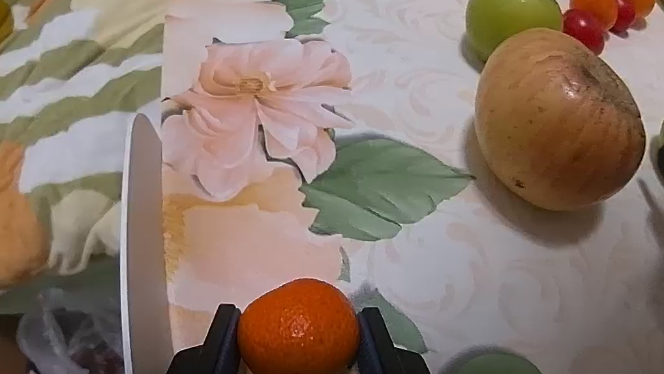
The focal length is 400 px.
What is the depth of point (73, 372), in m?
0.48
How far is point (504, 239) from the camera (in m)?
0.14
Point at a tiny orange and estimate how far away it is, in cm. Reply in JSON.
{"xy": [297, 335], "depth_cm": 9.9}
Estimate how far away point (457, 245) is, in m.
0.14
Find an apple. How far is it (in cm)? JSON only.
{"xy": [503, 8], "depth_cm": 15.1}
